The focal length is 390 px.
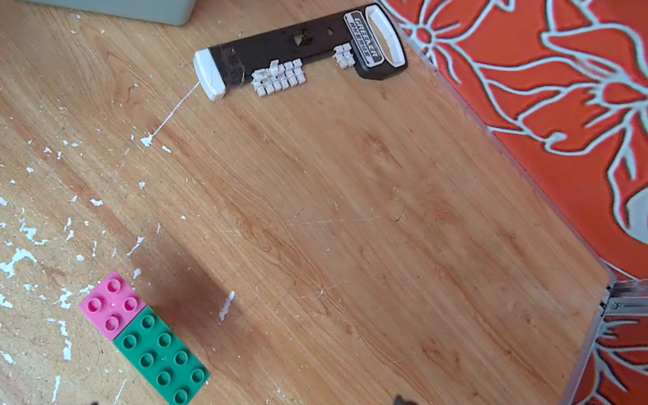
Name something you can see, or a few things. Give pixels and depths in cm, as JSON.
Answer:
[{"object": "pink brick", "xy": [113, 301], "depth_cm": 23.6}, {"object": "green brick", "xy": [163, 358], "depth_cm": 24.4}]

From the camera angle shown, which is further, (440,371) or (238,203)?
(440,371)

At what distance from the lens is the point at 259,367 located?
1.211 ft

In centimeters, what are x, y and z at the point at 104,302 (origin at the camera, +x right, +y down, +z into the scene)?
(-14.6, 6.2, 23.3)

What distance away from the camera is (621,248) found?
639 millimetres

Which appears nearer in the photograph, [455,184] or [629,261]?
[455,184]

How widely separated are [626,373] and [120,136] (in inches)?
26.98

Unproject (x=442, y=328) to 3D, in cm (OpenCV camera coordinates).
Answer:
(13.0, 13.6, 48.4)

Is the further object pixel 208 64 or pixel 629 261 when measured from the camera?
pixel 629 261

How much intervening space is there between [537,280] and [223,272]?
42.4 centimetres

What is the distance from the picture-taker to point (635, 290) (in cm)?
65.5

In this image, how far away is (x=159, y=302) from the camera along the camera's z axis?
33.7 centimetres

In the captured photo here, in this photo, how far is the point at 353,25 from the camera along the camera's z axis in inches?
20.07

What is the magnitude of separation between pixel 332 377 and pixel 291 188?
18.9cm

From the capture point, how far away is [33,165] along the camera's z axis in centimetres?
30.8

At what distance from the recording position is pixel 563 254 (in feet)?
2.00

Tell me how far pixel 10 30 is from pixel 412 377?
1.743ft

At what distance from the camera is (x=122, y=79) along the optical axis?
36.6 cm
